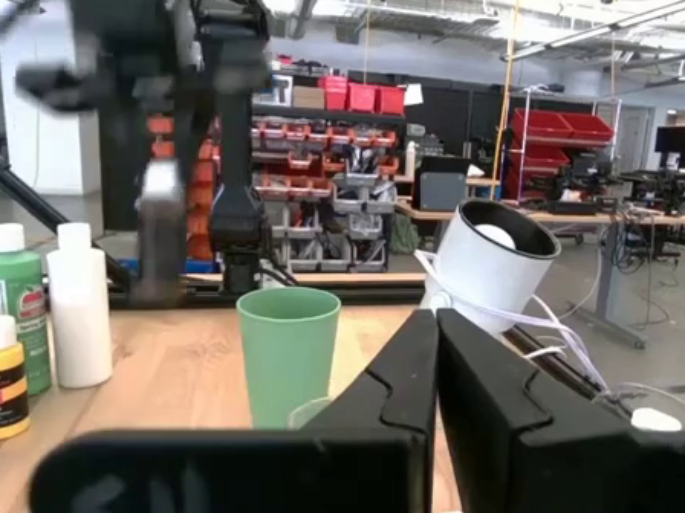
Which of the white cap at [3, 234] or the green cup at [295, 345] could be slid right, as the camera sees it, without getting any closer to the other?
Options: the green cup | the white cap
the green cup

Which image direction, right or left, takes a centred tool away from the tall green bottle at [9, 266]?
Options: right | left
right

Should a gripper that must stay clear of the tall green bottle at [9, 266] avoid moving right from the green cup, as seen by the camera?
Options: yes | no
no

